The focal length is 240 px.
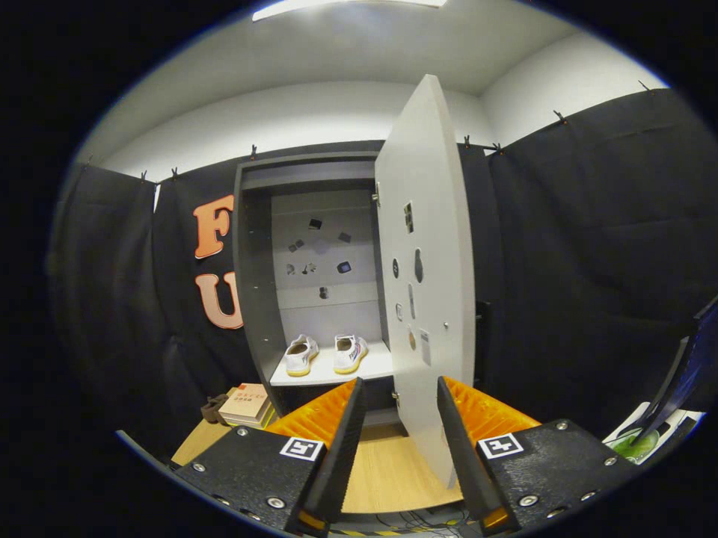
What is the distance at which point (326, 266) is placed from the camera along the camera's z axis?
85.1 centimetres

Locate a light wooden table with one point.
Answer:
(384, 471)

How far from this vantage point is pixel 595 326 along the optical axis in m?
0.566

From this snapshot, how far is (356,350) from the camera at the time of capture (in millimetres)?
650

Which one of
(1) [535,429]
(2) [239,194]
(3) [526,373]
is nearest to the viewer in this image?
(1) [535,429]

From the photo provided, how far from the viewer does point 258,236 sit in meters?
0.658

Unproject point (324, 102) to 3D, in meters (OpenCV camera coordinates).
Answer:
(-0.241, -1.040, 1.035)

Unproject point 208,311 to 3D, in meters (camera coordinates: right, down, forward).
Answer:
(-0.703, 0.211, 0.960)

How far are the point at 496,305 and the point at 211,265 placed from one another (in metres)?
1.354

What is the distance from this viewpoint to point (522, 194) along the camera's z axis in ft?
3.024

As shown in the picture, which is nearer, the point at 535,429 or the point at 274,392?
the point at 535,429

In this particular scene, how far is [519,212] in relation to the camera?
96.2 centimetres

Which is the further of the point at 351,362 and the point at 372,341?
the point at 372,341

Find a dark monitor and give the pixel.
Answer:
(692, 366)

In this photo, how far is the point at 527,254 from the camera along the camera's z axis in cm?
93.5

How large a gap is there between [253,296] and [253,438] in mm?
547

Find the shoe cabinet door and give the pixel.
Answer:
[428,277]

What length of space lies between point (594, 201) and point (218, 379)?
1.867 metres

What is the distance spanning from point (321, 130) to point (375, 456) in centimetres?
151.5

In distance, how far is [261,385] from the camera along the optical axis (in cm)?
79.6
